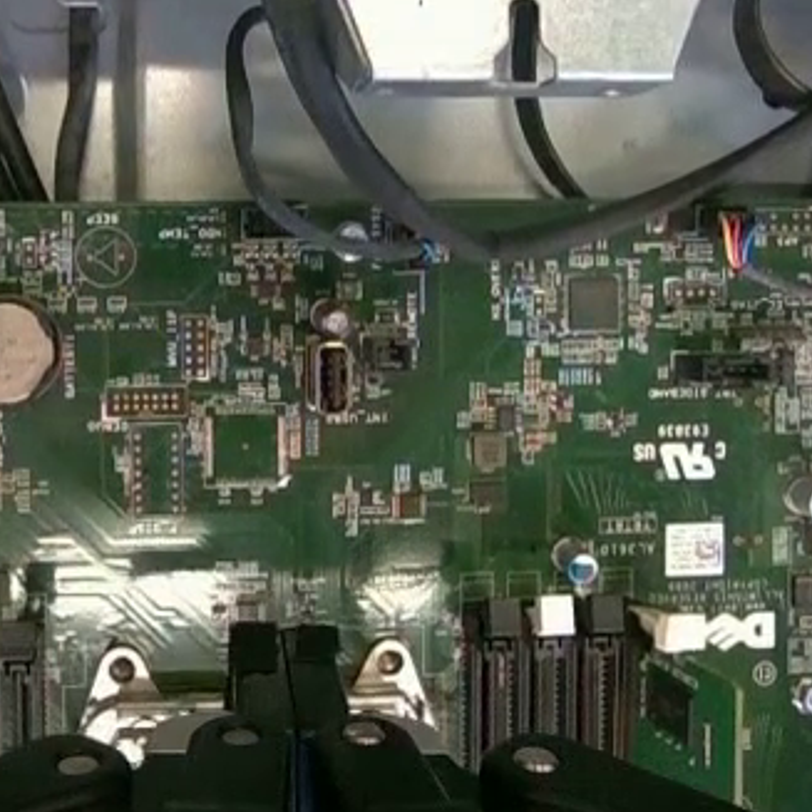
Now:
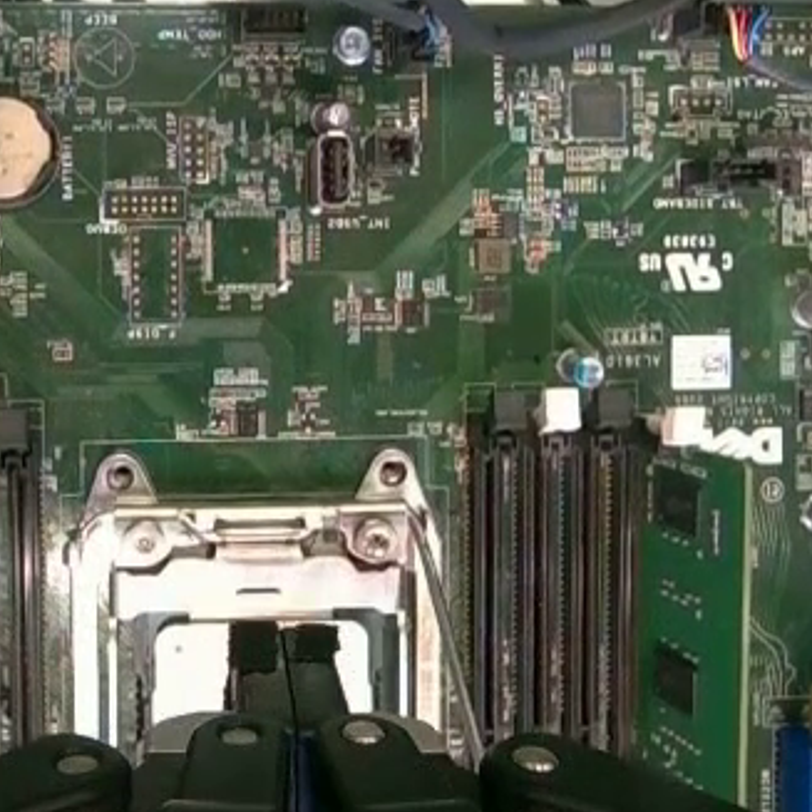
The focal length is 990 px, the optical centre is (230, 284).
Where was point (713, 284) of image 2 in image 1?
[707, 472]
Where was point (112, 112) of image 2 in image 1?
[114, 311]
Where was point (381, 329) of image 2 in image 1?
[379, 521]
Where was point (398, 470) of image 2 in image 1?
[395, 659]
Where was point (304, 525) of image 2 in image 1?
hidden
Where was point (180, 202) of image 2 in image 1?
[180, 399]
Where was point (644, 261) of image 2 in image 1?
[638, 451]
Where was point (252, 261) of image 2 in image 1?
[251, 457]
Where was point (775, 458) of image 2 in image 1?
[768, 642]
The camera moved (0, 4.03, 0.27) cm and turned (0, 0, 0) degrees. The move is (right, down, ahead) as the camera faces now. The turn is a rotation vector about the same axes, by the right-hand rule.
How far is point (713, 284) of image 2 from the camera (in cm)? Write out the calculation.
Same point in image 1: (707, 472)
Lens distortion: small
Without the rotation = (707, 472) rotated by (0, 0, 0) degrees = (707, 472)
Shift in y = 472 - 284 = 188 px
Pixels from centre = 472 - 284 = 188 px
Depth = (focal length × move down - pixels from centre × move ahead) / shift = (990 × 4.03 - 188 × 0.27) / 188 = (3989.7 - 50.76) / 188 = 3938.94 / 188 = 21.0 cm
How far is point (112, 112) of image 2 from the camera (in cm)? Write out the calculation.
Same point in image 1: (114, 311)
Lens distortion: small
Without the rotation = (114, 311) rotated by (0, 0, 0) degrees = (114, 311)
Shift in y = 311 - 112 = 199 px
Pixels from centre = 311 - 284 = 27 px
Depth = (focal length × move down - pixels from centre × move ahead) / shift = (990 × 4.03 - 27 × 0.27) / 199 = (3989.7 - 7.29) / 199 = 3982.41 / 199 = 20.0 cm
